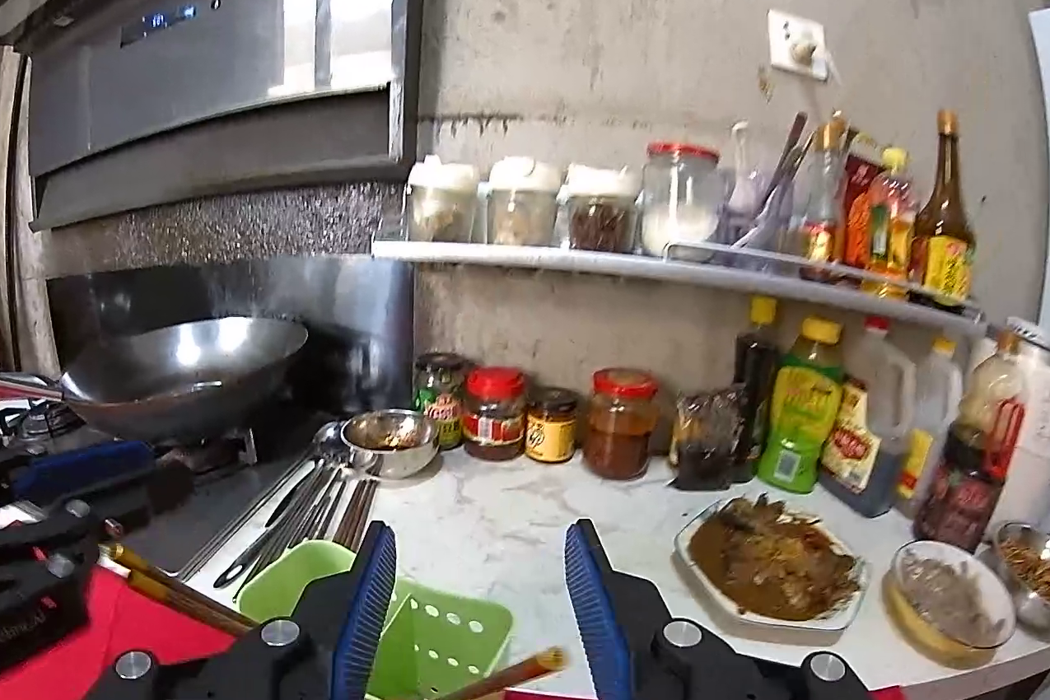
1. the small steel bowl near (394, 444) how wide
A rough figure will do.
0.11 m.
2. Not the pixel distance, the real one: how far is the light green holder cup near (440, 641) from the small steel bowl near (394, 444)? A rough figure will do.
0.37 m.
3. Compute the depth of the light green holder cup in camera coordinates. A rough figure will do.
0.29 m.
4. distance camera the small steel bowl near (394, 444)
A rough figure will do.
0.64 m.
